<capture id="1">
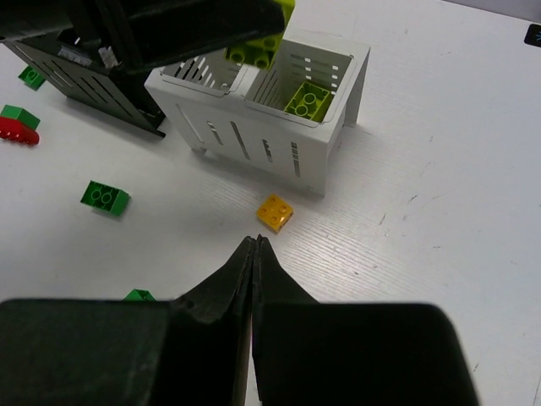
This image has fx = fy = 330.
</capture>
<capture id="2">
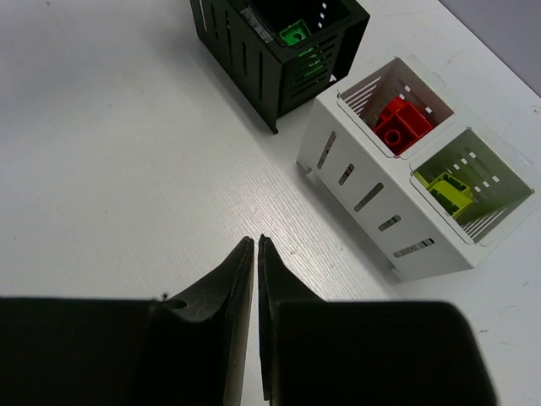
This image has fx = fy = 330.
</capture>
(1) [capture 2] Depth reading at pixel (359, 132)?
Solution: Along the camera's viewing axis, pixel (359, 132) is 279 millimeters out.
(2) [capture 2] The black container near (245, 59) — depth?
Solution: From the lens, the black container near (245, 59) is about 362 millimeters away.
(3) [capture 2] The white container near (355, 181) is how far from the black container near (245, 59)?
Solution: The distance separating the black container near (245, 59) and the white container near (355, 181) is roughly 180 millimeters.
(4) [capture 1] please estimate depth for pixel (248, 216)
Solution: The distance between the camera and pixel (248, 216) comes out to 400 millimeters.
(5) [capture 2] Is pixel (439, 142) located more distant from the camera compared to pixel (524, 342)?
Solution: nope
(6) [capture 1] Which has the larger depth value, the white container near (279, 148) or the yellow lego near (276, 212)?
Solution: For the white container near (279, 148) versus the yellow lego near (276, 212), the deeper object is the yellow lego.
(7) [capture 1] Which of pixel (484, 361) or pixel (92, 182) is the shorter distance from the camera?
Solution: Of pixel (484, 361) and pixel (92, 182), the camera is closer to pixel (484, 361).
